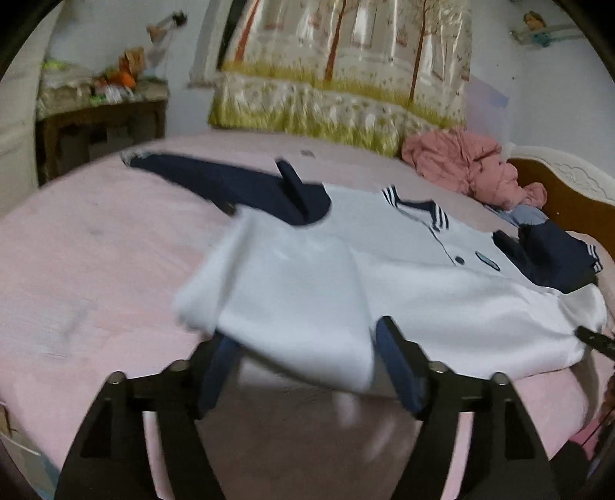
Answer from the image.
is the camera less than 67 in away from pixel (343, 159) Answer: Yes.
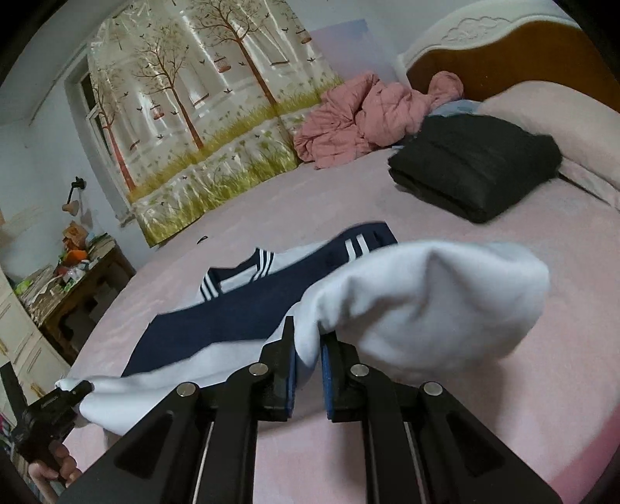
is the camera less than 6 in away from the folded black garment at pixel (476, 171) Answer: No.
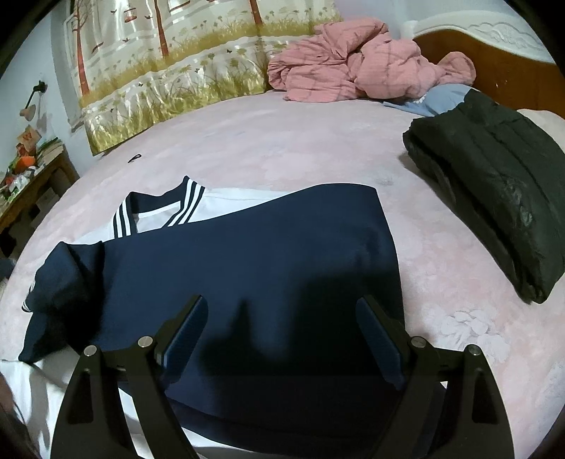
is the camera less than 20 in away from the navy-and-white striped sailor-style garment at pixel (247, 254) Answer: Yes.
